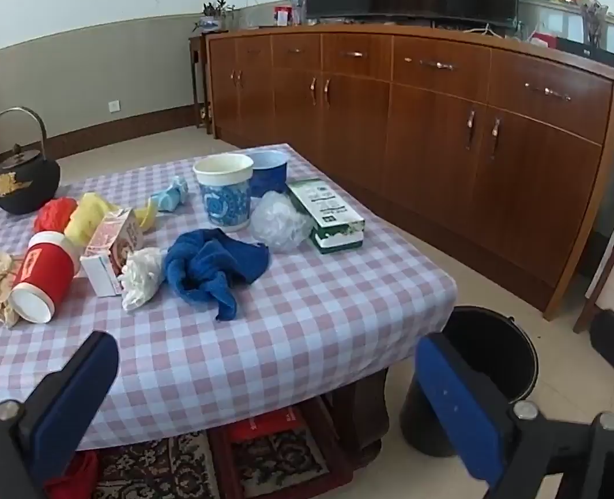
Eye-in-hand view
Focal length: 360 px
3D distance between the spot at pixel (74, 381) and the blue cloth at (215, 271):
247 millimeters
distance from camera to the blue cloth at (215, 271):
319 millimeters
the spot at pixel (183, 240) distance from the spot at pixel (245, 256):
73 millimeters
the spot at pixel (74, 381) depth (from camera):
74 millimeters
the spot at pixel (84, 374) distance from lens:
78 millimeters
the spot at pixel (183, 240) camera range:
358 millimeters
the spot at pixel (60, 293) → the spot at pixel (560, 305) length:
1342 millimeters
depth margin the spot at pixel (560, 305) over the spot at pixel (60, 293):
695 millimeters
